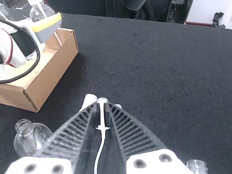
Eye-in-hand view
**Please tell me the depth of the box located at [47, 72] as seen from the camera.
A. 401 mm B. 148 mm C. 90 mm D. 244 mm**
D.

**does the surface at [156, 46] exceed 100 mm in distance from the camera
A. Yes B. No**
A.

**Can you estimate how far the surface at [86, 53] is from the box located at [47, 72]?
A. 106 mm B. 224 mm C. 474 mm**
A.

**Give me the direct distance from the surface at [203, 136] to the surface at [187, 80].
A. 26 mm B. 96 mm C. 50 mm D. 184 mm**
B.

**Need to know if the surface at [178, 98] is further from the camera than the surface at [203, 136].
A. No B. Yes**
B.

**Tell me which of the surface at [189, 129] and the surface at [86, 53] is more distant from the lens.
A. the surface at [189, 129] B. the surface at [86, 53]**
B.

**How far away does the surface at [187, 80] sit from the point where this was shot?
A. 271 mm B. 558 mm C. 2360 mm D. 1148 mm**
A.

